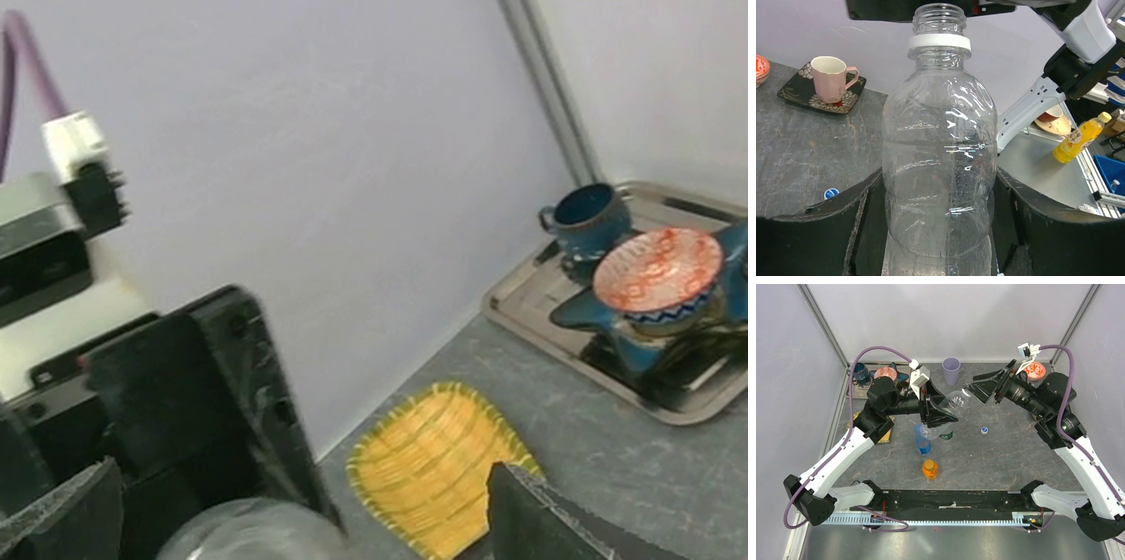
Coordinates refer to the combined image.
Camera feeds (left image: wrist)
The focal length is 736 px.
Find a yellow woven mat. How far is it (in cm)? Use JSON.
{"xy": [441, 461], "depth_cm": 77.5}
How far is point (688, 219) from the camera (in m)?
0.824
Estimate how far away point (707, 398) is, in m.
0.657
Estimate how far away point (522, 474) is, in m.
0.133
